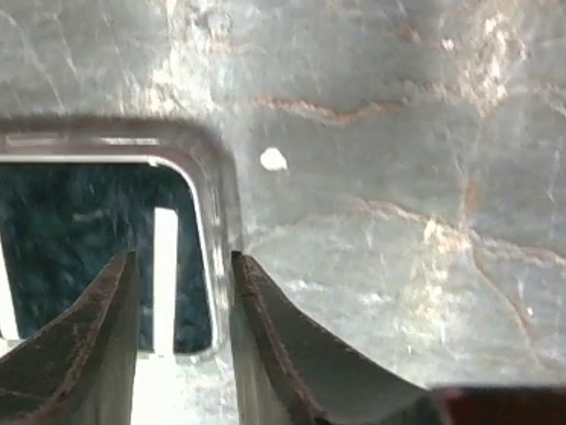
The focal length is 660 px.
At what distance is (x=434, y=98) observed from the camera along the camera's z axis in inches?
6.87

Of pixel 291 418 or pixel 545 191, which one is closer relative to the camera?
pixel 291 418

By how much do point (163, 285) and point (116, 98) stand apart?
59 mm

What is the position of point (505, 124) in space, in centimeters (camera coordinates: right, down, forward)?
(5.6, -2.2, 17.4)

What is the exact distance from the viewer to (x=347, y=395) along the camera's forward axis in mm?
75

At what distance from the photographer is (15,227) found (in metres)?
0.20

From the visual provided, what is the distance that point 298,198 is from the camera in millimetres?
192

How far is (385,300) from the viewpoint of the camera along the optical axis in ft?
0.66

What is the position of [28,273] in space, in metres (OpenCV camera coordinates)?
(-0.083, 0.020, 0.206)

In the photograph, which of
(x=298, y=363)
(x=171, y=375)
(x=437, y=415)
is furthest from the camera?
(x=171, y=375)

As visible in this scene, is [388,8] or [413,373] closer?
[388,8]

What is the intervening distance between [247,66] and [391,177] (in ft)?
0.16

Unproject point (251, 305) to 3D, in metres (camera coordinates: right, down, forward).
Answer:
(-0.006, 0.015, 0.110)

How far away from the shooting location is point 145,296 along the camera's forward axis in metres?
0.20

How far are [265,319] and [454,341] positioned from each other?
0.375ft

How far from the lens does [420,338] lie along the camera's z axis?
204 millimetres

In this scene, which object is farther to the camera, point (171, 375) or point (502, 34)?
point (171, 375)

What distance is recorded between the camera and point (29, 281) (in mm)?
207

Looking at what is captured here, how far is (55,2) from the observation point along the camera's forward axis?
179mm

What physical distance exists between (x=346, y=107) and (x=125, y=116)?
0.06 metres

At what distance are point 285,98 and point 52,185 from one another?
7.3 cm

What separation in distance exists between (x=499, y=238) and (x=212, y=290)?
0.268ft

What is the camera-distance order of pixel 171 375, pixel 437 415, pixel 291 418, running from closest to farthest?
pixel 437 415 → pixel 291 418 → pixel 171 375
